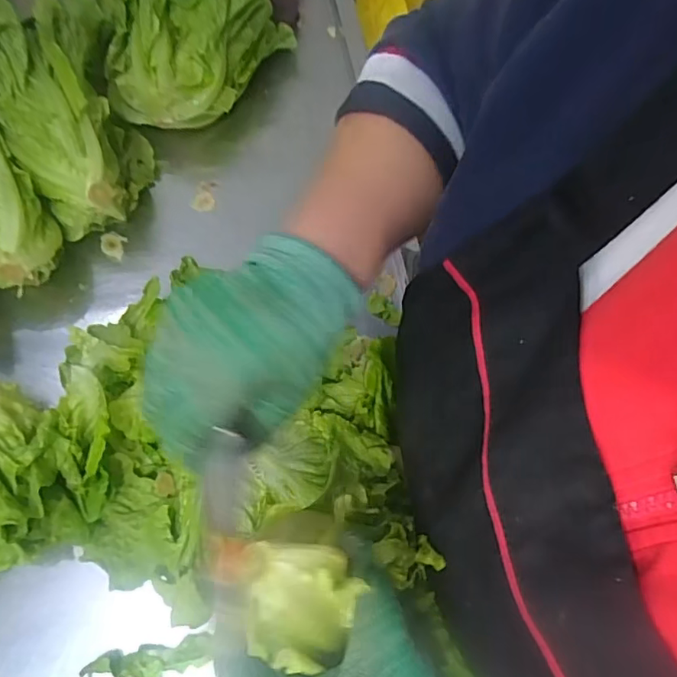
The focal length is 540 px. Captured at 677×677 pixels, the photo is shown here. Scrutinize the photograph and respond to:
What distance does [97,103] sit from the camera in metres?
0.467

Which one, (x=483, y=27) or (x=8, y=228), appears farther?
(x=8, y=228)

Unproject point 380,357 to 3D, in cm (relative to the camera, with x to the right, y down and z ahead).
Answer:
(3.2, 1.8, 42.1)

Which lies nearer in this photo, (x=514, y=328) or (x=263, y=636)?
(x=263, y=636)

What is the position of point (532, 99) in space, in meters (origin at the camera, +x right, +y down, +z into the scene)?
(0.072, -0.087, 0.215)

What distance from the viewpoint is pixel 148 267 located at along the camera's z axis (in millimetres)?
516

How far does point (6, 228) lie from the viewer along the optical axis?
0.418 m

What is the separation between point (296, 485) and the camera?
1.228 feet

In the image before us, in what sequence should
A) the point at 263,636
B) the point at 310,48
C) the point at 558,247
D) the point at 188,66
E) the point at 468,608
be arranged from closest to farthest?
the point at 263,636
the point at 558,247
the point at 468,608
the point at 188,66
the point at 310,48

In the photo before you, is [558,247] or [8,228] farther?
[8,228]

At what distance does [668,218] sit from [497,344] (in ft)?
0.260

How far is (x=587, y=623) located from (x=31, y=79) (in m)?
0.516

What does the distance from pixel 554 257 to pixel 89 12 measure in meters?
0.485

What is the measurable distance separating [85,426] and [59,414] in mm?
22

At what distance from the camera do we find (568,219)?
8.59 inches

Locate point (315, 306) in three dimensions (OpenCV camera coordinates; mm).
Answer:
(-11, -13, 264)

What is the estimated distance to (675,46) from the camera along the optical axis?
188 mm

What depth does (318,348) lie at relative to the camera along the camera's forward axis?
0.259m

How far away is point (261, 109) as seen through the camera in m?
0.585

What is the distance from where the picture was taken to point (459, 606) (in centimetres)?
25.0

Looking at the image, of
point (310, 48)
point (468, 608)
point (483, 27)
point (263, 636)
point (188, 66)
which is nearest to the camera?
point (263, 636)

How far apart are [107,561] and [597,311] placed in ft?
1.250

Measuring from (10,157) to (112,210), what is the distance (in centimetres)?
8.1
